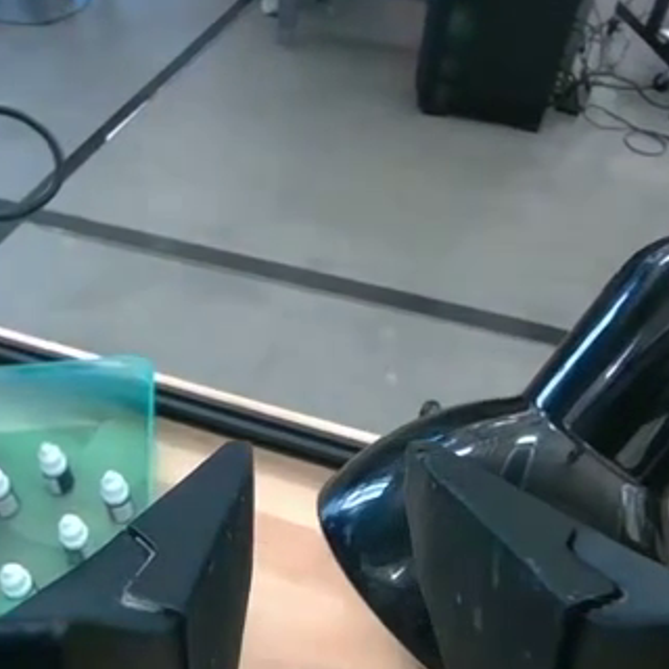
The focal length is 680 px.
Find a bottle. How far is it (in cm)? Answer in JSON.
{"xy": [57, 473], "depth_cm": 49.2}
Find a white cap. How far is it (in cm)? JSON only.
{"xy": [15, 578], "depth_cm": 41.5}
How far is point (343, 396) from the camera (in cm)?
166.3
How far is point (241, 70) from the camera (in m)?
2.857
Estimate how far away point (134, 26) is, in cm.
317.6
